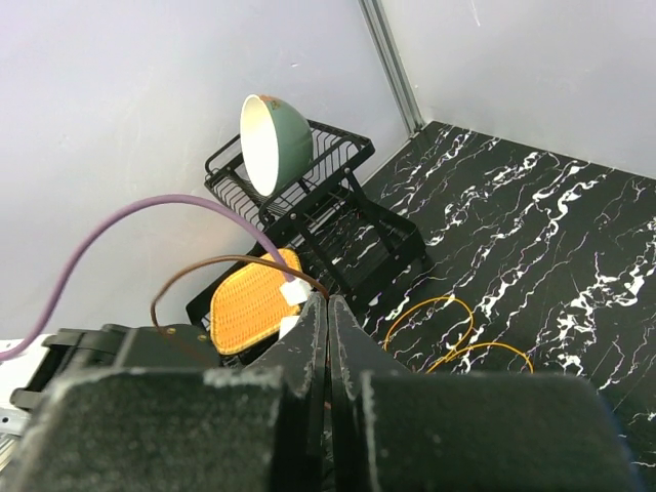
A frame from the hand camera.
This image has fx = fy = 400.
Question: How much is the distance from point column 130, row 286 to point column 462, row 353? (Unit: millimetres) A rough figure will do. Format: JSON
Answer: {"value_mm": 600}

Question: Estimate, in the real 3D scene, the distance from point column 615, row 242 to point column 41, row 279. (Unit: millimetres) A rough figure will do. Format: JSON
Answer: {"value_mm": 897}

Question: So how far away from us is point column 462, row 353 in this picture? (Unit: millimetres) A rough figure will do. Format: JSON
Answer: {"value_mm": 562}

